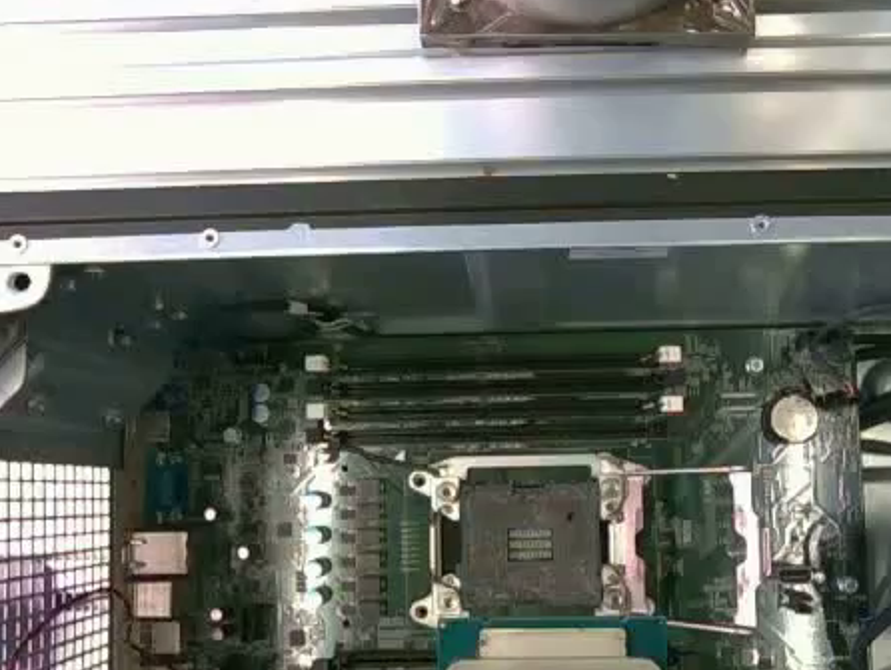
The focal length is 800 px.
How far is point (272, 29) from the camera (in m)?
0.38
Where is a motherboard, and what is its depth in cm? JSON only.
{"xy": [368, 487], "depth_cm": 34.1}
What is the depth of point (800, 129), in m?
0.37
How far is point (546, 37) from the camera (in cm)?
37.3
